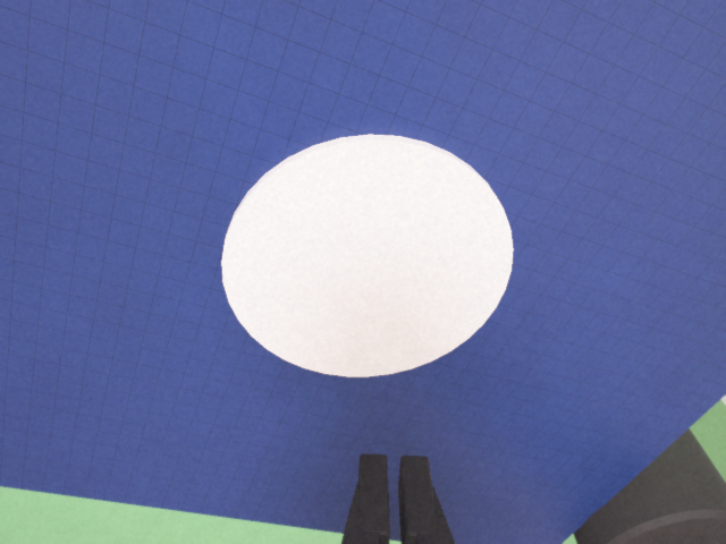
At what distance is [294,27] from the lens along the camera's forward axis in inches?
5.90

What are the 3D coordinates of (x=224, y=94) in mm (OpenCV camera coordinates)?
(-39, -50, 159)

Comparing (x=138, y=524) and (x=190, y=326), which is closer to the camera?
(x=190, y=326)

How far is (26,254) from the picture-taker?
18.4cm

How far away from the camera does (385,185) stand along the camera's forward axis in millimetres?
175

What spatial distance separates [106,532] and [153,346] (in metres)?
1.470

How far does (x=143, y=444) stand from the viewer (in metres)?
0.246

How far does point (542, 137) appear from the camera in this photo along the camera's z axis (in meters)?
0.174

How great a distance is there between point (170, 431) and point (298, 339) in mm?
79

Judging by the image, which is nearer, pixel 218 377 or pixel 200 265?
pixel 200 265

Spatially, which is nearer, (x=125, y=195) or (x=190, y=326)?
(x=125, y=195)

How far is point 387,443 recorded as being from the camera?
25.9 cm

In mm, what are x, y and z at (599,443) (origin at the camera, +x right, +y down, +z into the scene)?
(114, 83, 272)

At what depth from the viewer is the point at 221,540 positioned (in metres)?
1.480

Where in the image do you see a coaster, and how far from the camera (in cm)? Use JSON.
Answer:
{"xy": [366, 255], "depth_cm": 19.0}

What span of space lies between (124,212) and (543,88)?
0.439 feet

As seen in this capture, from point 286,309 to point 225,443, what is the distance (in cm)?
8.6

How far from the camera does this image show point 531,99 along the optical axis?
167mm
